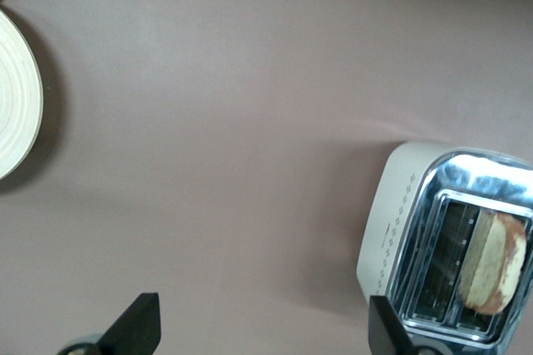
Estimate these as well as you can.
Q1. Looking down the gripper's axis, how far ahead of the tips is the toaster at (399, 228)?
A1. approx. 23.4 cm

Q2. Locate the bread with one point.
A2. (495, 260)

